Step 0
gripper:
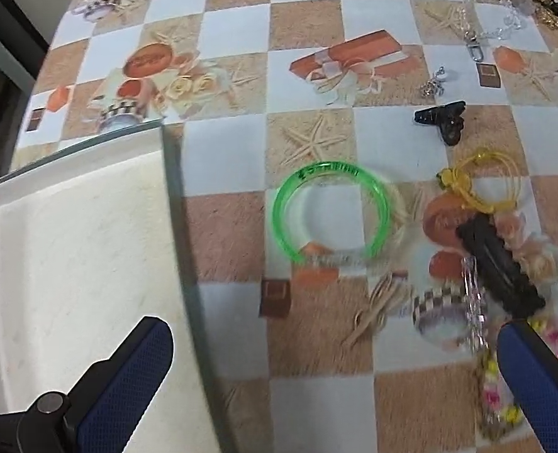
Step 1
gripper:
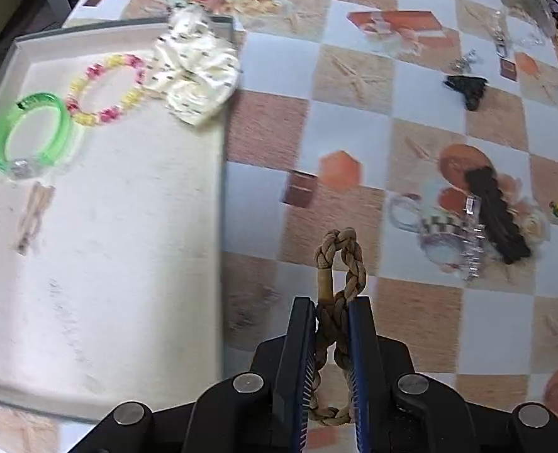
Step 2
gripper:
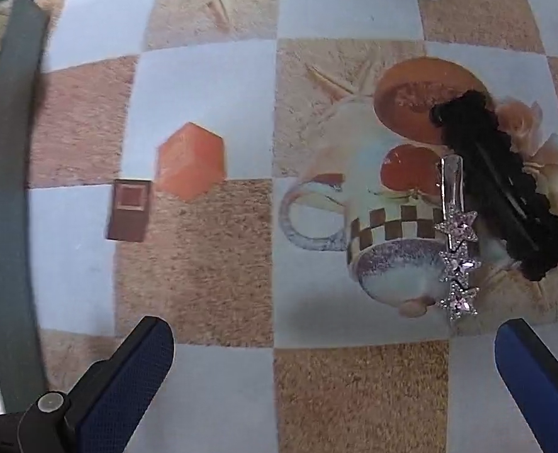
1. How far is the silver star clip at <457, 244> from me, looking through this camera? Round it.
Approximately 5 inches
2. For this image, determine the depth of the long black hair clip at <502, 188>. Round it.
Approximately 5 inches
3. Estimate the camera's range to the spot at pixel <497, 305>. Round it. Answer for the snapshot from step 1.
Approximately 10 inches
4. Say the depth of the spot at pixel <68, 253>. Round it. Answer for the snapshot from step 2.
Approximately 6 inches
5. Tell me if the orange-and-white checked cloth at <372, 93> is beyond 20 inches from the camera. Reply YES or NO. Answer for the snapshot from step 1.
NO
